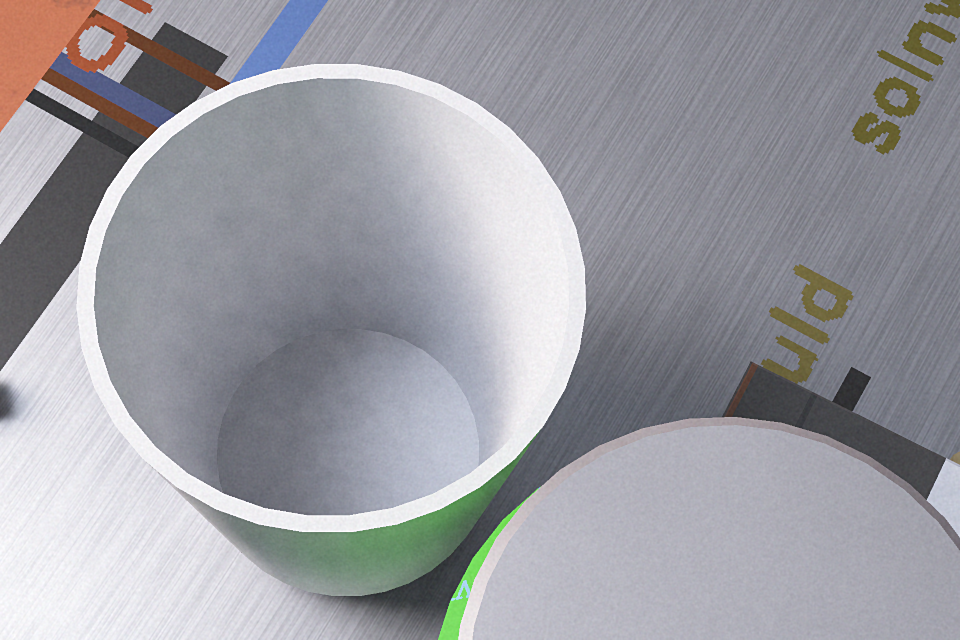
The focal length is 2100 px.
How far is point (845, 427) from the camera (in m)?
0.436
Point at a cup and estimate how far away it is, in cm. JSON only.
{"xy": [333, 316], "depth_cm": 46.4}
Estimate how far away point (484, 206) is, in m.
0.405
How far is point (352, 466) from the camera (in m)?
0.457
